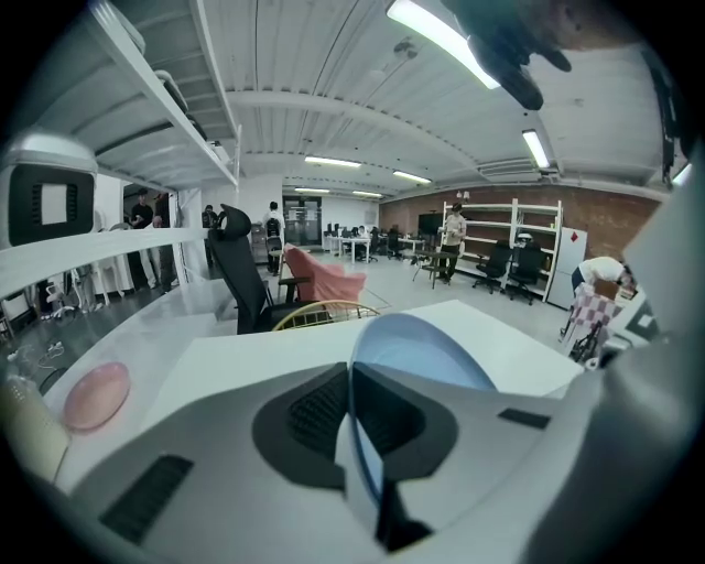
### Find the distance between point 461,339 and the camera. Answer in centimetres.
33.4

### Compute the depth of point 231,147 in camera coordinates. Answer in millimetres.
2218

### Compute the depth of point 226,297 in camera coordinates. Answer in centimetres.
85.0

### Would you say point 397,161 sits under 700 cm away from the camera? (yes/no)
yes

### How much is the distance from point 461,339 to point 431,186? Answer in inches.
235.3

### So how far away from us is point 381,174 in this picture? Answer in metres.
4.536

